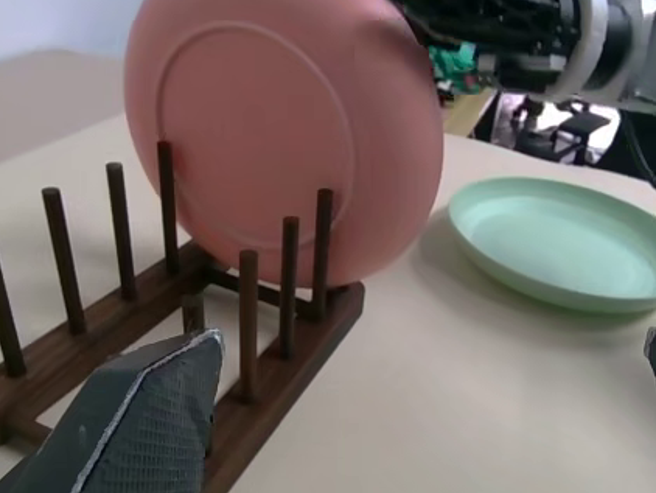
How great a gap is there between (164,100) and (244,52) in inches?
2.52

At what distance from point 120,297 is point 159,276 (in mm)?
29

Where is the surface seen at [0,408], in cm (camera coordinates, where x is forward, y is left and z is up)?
(28.0, 14.6, -7.3)

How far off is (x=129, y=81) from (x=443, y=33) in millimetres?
181

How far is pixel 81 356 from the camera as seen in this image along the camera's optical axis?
321mm

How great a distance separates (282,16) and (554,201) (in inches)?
14.38

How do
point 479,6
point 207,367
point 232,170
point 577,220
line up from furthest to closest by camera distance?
point 577,220, point 232,170, point 479,6, point 207,367

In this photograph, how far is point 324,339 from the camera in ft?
1.120

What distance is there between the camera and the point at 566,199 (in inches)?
22.37

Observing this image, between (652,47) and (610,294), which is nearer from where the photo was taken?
(652,47)

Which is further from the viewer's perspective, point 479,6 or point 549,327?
point 549,327

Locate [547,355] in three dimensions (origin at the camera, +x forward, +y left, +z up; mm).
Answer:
(363, -135, -67)

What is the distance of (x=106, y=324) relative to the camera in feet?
1.112

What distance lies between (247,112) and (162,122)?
60mm

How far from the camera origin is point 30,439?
0.273 meters

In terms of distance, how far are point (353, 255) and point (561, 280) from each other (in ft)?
0.604

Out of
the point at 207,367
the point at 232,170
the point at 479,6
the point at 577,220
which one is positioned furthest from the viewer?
the point at 577,220

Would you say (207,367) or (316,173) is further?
(316,173)

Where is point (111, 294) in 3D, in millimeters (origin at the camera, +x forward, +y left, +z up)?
(364, 125, -29)

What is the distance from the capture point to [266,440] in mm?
287

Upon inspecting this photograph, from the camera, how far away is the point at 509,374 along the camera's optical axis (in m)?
0.344

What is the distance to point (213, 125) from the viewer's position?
1.134 feet

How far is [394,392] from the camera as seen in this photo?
1.064 ft
